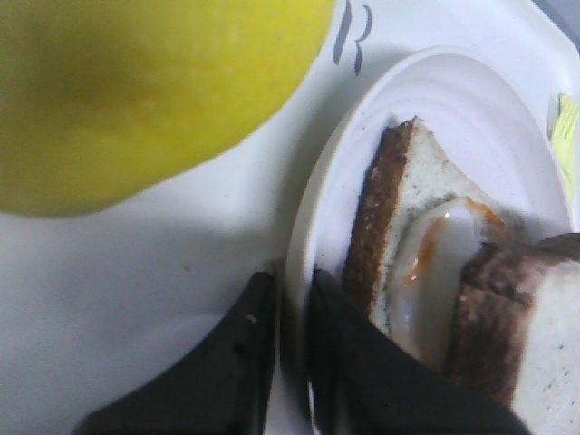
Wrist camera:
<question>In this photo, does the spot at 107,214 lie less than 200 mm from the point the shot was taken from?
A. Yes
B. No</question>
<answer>A.</answer>
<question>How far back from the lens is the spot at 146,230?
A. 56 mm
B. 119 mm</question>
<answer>B.</answer>
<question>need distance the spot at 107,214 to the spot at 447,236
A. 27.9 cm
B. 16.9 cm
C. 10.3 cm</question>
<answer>C.</answer>
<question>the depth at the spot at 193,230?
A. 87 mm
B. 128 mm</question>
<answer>B.</answer>
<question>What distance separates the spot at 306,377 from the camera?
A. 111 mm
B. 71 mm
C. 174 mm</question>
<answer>A.</answer>
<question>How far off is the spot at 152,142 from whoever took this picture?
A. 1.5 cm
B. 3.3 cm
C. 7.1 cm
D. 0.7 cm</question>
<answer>C.</answer>
